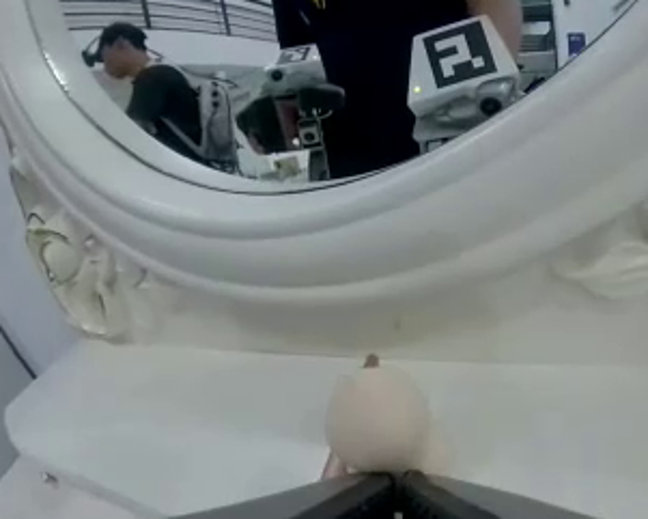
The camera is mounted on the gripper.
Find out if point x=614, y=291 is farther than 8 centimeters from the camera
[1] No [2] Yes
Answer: [2]
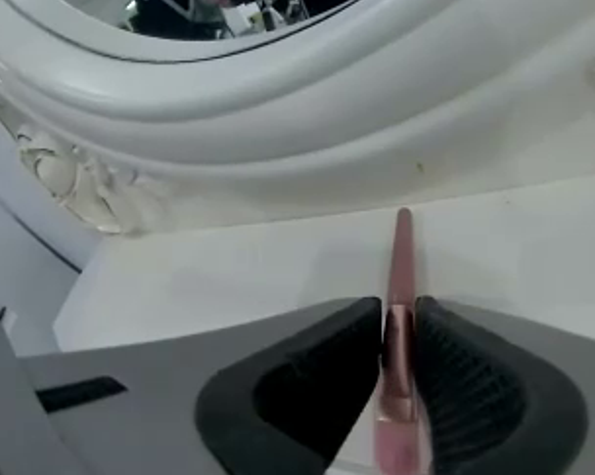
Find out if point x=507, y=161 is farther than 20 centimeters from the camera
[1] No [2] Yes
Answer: [1]
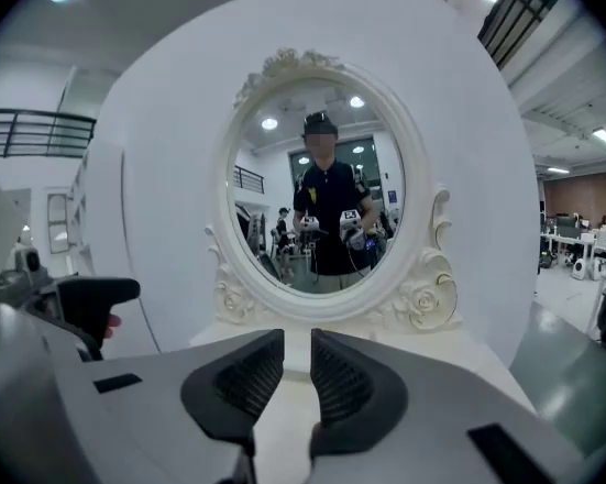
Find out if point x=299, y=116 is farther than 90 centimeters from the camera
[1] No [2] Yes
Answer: [1]
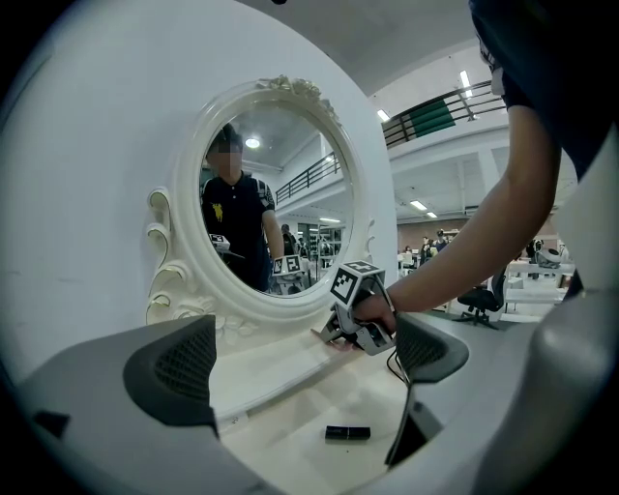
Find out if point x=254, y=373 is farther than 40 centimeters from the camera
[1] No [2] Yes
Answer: [1]
